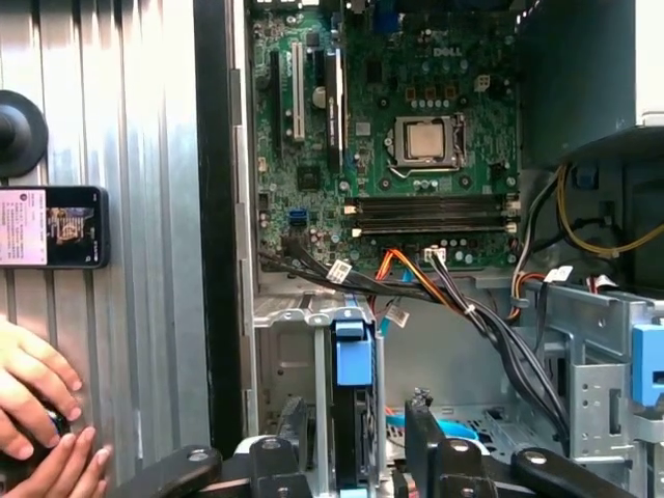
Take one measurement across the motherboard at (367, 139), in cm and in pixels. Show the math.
Actual size ~ 24.3 cm
Opposite edges: (255, 141), (516, 137)
Size in pixels = sqrt((516 - 255)**2 + (141 - 137)**2) = 261 px
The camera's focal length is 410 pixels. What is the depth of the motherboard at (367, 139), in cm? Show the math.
Distance from the camera = focal length * actual size / size in pixels = 410 * 24.3 / 261 = 38.2 cm
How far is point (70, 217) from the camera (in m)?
0.39
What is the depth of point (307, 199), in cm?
38.3
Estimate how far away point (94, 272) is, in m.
0.40
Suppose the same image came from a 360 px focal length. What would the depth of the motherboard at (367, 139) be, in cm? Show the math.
Distance from the camera = focal length * actual size / size in pixels = 360 * 24.3 / 261 = 33.5 cm
